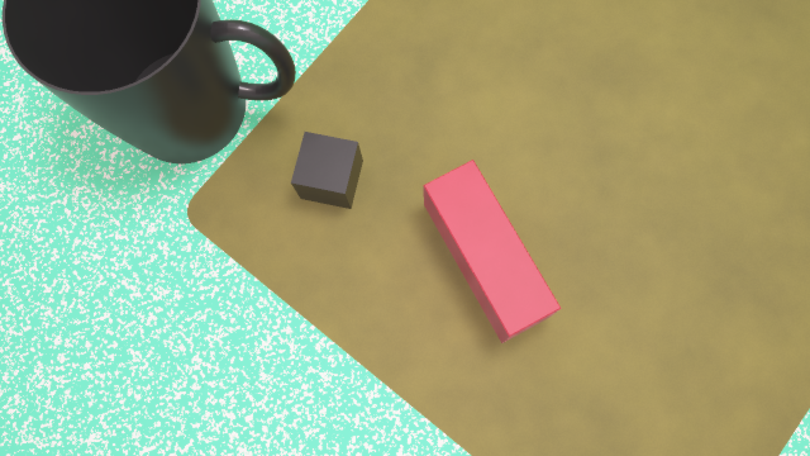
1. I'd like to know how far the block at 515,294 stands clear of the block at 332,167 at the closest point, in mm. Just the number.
42
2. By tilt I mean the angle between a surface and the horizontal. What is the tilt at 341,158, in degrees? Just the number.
0
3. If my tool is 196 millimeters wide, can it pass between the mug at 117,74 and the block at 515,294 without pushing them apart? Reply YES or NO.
NO
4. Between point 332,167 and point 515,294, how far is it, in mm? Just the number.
122
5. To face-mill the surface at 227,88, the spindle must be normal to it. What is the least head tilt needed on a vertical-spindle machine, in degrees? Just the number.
85
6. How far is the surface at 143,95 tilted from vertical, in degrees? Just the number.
1
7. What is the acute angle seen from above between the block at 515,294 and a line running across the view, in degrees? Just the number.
62
